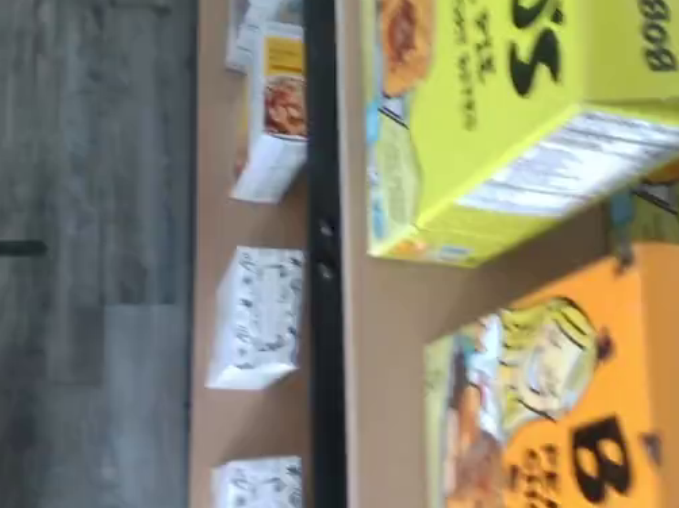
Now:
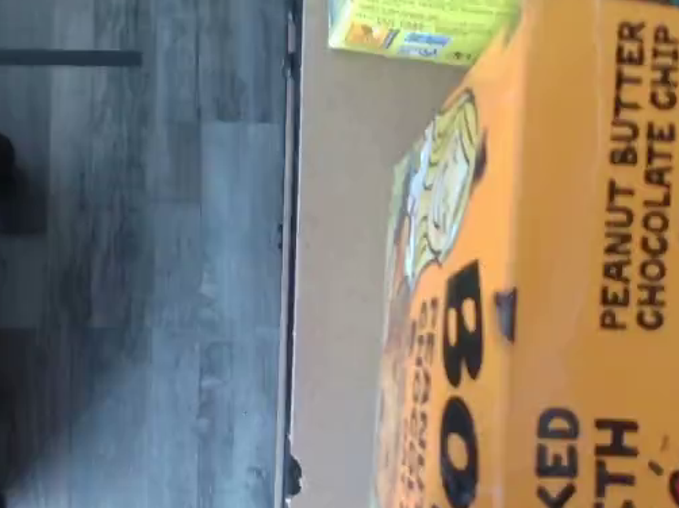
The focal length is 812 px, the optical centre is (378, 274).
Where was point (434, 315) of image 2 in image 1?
[553, 457]
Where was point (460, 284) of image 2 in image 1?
[589, 432]
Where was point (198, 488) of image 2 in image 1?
out of view
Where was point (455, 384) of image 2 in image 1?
[598, 502]
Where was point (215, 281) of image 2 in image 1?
[117, 465]
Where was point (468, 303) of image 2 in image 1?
[607, 443]
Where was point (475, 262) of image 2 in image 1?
[613, 414]
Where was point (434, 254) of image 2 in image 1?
[539, 413]
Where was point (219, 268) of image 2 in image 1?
[122, 451]
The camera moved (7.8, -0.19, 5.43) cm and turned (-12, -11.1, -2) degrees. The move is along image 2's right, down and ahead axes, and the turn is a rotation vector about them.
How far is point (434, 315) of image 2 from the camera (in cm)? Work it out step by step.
Same point in image 1: (553, 457)
Lens distortion: small
Corrected for the turn = (553, 457) rotated by (12, 11.1, 2) degrees = (716, 298)
Shift in x = 716 - 434 = 282 px
Pixels from centre = 716 - 378 = 338 px
Depth = (focal length * move right - pixels from centre * move ahead) / shift = (812 * 7.8 - 338 * 5.43) / 282 = (6333.6 - 1835.34) / 282 = 4498.26 / 282 = 16.0 cm
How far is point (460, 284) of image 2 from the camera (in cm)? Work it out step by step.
Same point in image 1: (589, 432)
Lens distortion: small
Corrected for the turn = (589, 432) rotated by (12, 11.1, 2) degrees = (759, 275)
Shift in x = 759 - 460 = 299 px
Pixels from centre = 759 - 378 = 381 px
Depth = (focal length * move right - pixels from centre * move ahead) / shift = (812 * 7.8 - 381 * 5.43) / 299 = (6333.6 - 2068.83) / 299 = 4264.77 / 299 = 14.3 cm
